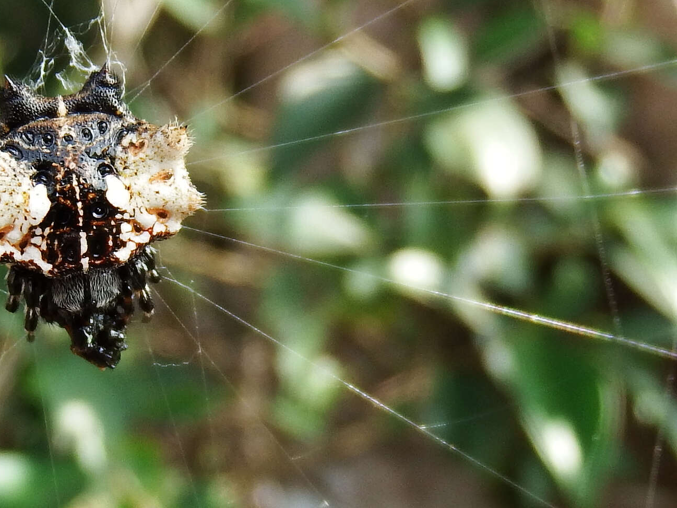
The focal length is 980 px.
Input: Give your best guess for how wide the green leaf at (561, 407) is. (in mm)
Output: 20 millimetres
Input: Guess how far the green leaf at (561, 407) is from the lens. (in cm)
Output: 18.8 centimetres
